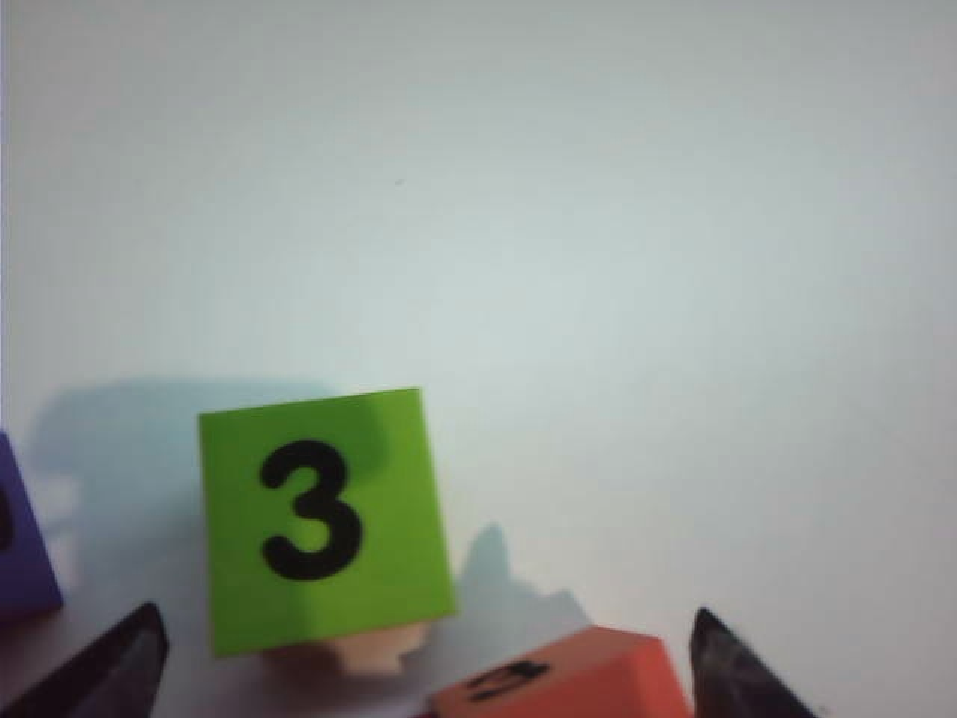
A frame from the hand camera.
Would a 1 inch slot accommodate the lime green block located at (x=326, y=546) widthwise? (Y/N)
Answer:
N
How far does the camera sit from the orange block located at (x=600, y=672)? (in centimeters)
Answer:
14.5
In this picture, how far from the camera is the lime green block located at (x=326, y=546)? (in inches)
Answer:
5.6
